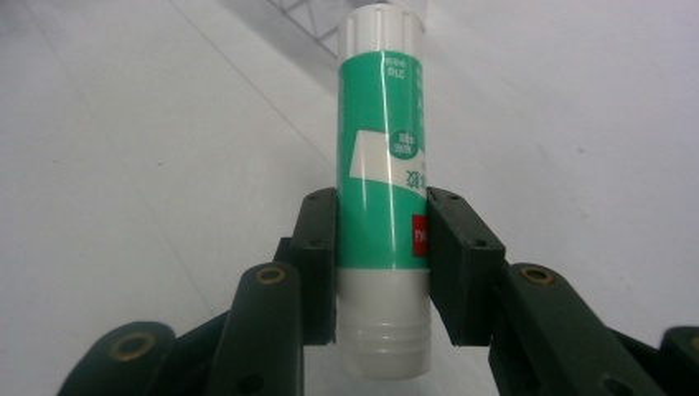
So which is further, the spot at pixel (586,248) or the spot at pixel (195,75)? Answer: The spot at pixel (195,75).
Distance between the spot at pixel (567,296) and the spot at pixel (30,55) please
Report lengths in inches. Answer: They're about 14.4in apart.
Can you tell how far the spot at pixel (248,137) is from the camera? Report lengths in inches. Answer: About 8.3in.
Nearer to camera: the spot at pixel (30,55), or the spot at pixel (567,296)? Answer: The nearer one is the spot at pixel (567,296).
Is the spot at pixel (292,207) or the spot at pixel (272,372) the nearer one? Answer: The spot at pixel (272,372) is closest.
